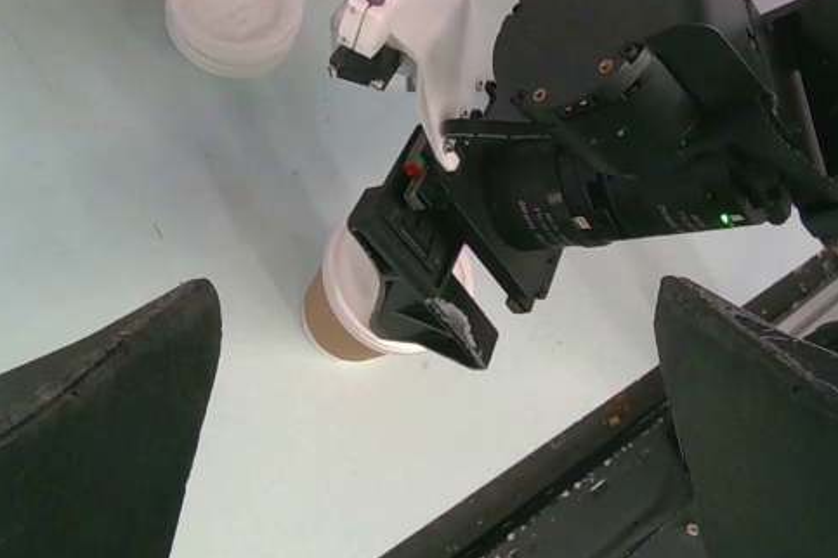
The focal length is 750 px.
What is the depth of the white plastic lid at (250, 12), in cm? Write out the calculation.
Physical size ≈ 9.1 cm
Edges: (167, 12), (302, 12)
Size in pixels = 302 − 167 = 135 px
Distance = focal length × physical size / size in pixels = 750 × 9.1 / 135 = 50.6 cm
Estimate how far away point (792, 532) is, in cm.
9.2
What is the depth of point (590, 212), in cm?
28.8
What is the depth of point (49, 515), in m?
0.085
